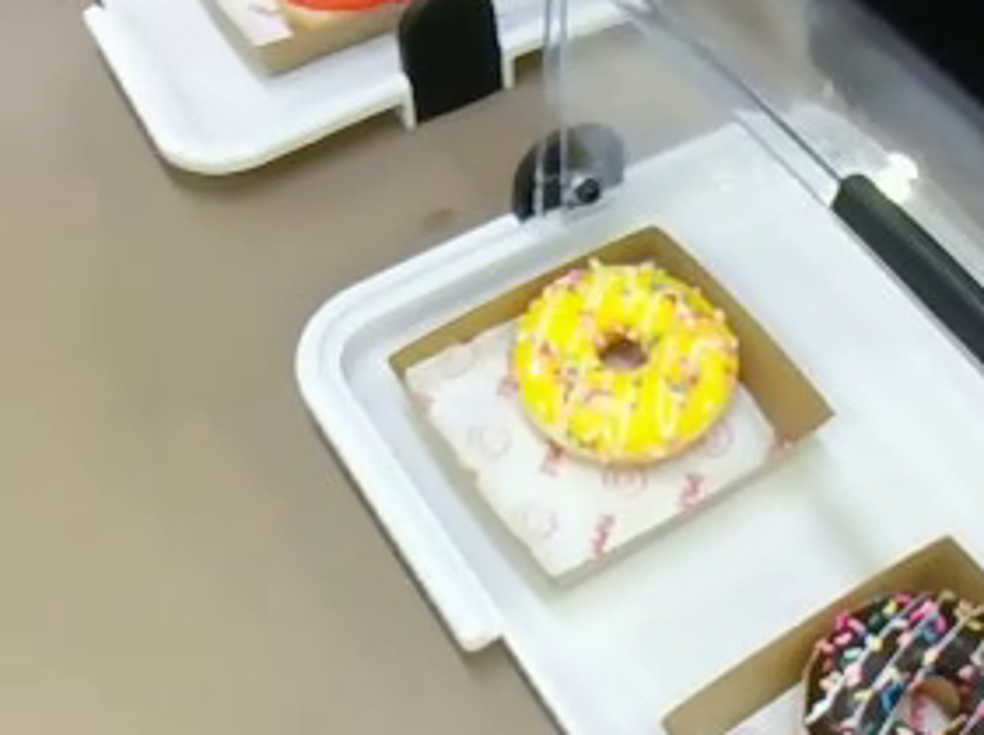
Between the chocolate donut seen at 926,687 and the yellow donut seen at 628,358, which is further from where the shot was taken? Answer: the yellow donut
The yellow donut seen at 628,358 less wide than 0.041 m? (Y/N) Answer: N
